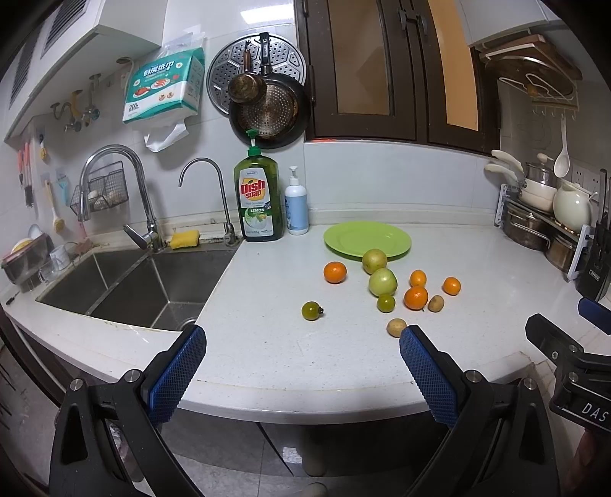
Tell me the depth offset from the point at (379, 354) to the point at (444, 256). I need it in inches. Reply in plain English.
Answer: The point at (444, 256) sits 9 in further back.
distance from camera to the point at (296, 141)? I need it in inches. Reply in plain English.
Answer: Its depth is about 24 in.
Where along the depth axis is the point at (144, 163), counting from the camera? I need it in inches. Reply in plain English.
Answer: Its depth is about 25 in.
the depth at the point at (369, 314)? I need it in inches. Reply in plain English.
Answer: Estimated at 14 in.
